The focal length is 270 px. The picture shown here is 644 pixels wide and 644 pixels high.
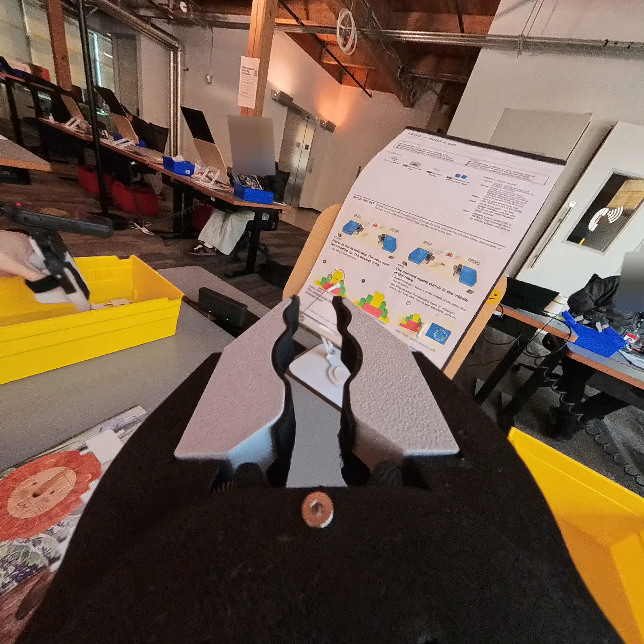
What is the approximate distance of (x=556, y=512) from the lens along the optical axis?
444mm

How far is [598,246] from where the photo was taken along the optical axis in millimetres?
3217

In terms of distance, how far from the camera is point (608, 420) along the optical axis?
7.236 feet

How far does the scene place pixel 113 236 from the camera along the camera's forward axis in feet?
8.740

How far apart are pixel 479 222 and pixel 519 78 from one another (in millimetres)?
4444

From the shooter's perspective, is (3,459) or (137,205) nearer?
(3,459)

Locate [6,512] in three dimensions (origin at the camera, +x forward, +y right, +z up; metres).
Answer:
(0.275, -0.320, -0.193)

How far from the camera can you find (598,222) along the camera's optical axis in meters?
3.163

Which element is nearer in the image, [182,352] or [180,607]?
[180,607]

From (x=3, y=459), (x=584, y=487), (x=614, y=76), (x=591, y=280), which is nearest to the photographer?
(x=3, y=459)

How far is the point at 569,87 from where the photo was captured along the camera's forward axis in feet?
9.814

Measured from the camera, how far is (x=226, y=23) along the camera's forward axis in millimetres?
4692

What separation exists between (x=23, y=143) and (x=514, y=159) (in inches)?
253.48

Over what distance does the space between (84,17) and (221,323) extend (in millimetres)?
3128

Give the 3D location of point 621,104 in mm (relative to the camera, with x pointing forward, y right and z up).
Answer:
(2836, 3146, 2287)

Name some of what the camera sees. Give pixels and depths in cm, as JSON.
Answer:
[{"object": "yellow bin", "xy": [104, 324], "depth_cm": 44.7}, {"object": "wooden stand", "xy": [310, 258], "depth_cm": 52.3}, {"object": "black box", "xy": [223, 308], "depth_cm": 65.7}, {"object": "partly joined puzzle", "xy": [45, 488], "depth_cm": 29.9}, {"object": "grey table", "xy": [104, 383], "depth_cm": 43.3}]

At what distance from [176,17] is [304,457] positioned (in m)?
7.539

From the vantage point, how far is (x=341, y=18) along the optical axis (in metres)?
3.434
